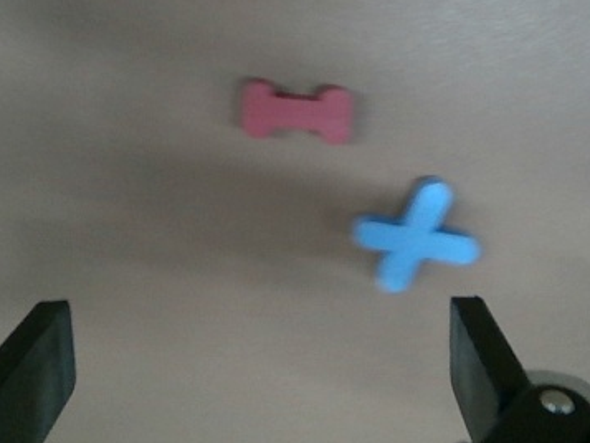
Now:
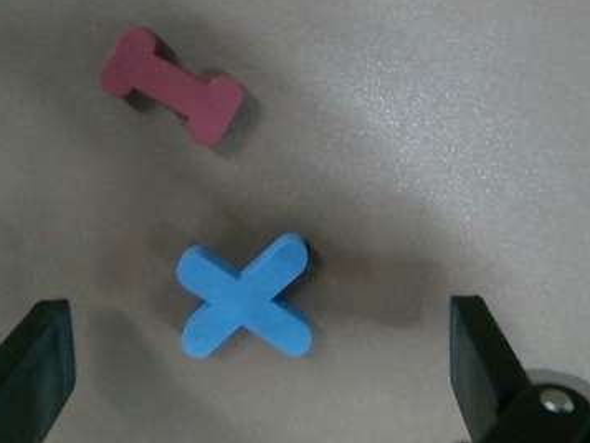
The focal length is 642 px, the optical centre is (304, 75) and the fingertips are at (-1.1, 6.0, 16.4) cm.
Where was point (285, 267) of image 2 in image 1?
[435, 204]
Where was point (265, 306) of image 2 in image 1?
[432, 237]
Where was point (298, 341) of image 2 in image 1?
[468, 251]
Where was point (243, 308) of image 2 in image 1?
[416, 244]
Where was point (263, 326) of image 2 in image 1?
[437, 251]
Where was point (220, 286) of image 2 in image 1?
[392, 236]
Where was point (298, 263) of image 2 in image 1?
[444, 198]
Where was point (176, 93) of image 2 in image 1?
[300, 117]
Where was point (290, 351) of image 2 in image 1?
[465, 260]
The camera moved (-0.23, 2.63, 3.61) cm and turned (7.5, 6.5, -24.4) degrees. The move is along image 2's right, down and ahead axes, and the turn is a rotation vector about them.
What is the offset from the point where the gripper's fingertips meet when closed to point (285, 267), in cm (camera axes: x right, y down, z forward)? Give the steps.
In image 1: (435, 204)
Lens distortion: small
With the camera's turn undone = (435, 204) rotated by (-7.5, -6.5, 24.4) degrees = (282, 319)
Disparity in y = 319 − 267 = 52 px
Pixels from centre = 319 − 75 = 244 px
Depth = (focal length × move down − pixels from centre × move ahead) ÷ disparity = (642 × 2.63 − 244 × 3.61) ÷ 52 = (1688.46 − 880.84) ÷ 52 = 807.62 ÷ 52 = 15.5 cm
Right of the camera = (x − centre x) × depth ÷ focal length = (285 − 304) × 15.5 ÷ 642 = -0.5 cm
Down from the camera = (y − centre y) × depth ÷ focal length = (267 − 75) × 15.5 ÷ 642 = 4.6 cm
Offset = (right, down, depth) − fingertips = (-0.5, 4.6, 15.5) − (-1.1, 6.0, 16.4) = (0.6, -1.4, -0.9) cm
Would closing now pinch that exact spot? maybe
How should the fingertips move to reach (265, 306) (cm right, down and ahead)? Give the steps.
In image 1: (432, 237)
Lens distortion: small
With the camera's turn undone = (432, 237) rotated by (-7.5, -6.5, 24.4) degrees = (265, 351)
Disparity in y = 351 − 306 = 45 px
Pixels from centre = 351 − 75 = 276 px
Depth = (focal length × move down − pixels from centre × move ahead) ÷ disparity = (642 × 2.63 − 276 × 3.61) ÷ 45 = (1688.46 − 996.36) ÷ 45 = 692.1 ÷ 45 = 15.4 cm
Right of the camera = (x − centre x) × depth ÷ focal length = (265 − 304) × 15.4 ÷ 642 = -0.9 cm
Down from the camera = (y − centre y) × depth ÷ focal length = (306 − 75) × 15.4 ÷ 642 = 5.5 cm
Offset = (right, down, depth) − fingertips = (-0.9, 5.5, 15.4) − (-1.1, 6.0, 16.4) = (0.2, -0.5, -1.0) cm
Would closing now pinch that exact spot? yes
